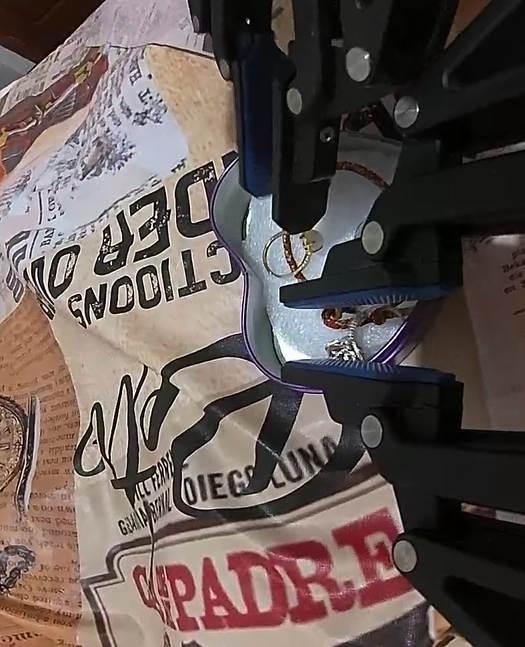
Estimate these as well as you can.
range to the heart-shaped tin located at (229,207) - 6.6 inches
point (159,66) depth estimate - 8.0 inches
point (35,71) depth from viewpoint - 16.5 inches
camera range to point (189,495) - 6.8 inches
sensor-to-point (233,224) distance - 6.6 inches
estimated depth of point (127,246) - 8.9 inches
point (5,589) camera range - 9.9 inches
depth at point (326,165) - 4.4 inches
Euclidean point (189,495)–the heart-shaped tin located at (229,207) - 5.0 inches
